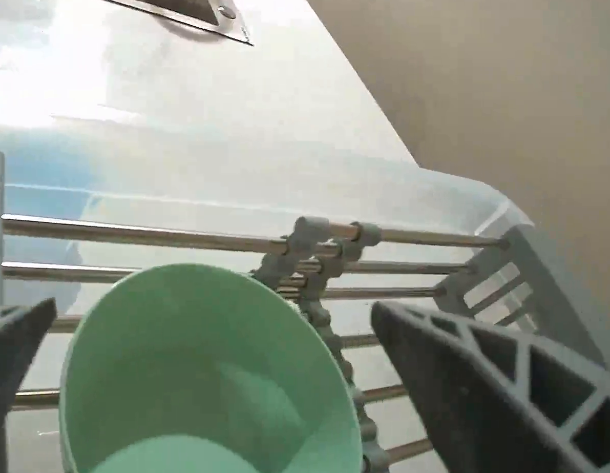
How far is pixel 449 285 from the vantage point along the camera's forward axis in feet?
1.320

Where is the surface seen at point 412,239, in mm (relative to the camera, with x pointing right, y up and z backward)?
(64, -2, -303)

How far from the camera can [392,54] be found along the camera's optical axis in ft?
4.000

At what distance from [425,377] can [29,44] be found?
600 mm

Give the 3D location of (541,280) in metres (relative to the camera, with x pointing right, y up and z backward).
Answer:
(0.163, -0.031, -0.357)

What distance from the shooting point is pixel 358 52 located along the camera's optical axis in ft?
4.269

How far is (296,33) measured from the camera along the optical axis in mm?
996

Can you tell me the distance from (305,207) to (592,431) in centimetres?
20.5

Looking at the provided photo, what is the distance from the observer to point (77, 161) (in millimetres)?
185

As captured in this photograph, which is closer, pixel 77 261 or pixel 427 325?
pixel 427 325

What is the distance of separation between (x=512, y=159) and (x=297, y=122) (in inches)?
19.37

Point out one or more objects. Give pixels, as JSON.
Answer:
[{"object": "green bowl", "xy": [213, 433]}]

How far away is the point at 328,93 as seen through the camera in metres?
0.893

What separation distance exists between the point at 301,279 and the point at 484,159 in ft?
2.884

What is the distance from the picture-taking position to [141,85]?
0.601 metres

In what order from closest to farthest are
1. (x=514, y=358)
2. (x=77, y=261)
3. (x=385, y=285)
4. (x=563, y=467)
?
1. (x=563, y=467)
2. (x=514, y=358)
3. (x=77, y=261)
4. (x=385, y=285)

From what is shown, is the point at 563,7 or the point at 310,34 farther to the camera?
the point at 310,34

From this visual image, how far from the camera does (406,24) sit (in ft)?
3.889
